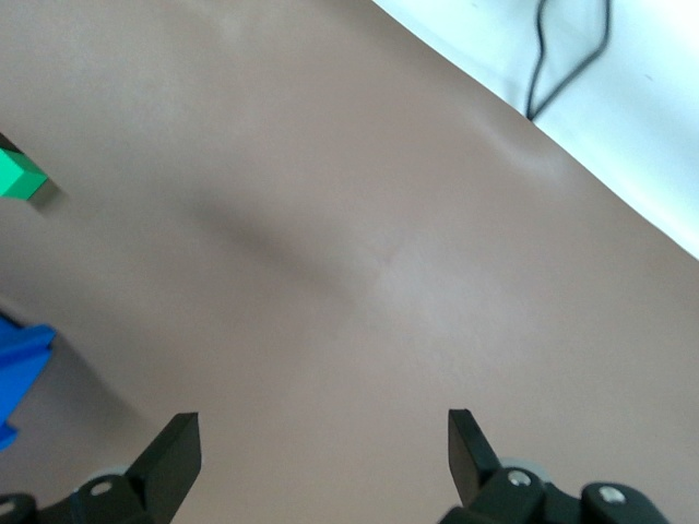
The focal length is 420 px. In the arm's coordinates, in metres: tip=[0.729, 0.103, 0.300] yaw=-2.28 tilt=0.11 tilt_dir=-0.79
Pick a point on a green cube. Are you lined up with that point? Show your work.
Green cube: pixel (20, 177)
Going straight down, the gripper lands at: (338, 314)
Offset right in the picture ≈ -0.320 m
Offset up in the picture ≈ 0.150 m
Picture right, in the arm's axes = (cos(yaw), sin(yaw)) = (cos(-2.28), sin(-2.28)) = (-0.651, -0.759)
Picture up, in the arm's axes = (-sin(yaw), cos(yaw)) = (0.759, -0.651)
Move = offset right × picture right + offset up × picture up = -0.320 × (-0.651, -0.759) + 0.150 × (0.759, -0.651) = (0.322, 0.145) m
New position = tip + move = (0.729, 0.103) + (0.322, 0.145) = (1.051, 0.248) m
Length of the move = √(0.322² + 0.145²) = 0.353 m
Lined up (within 0.02 m)? 0.353 ≥ 0.02, so no
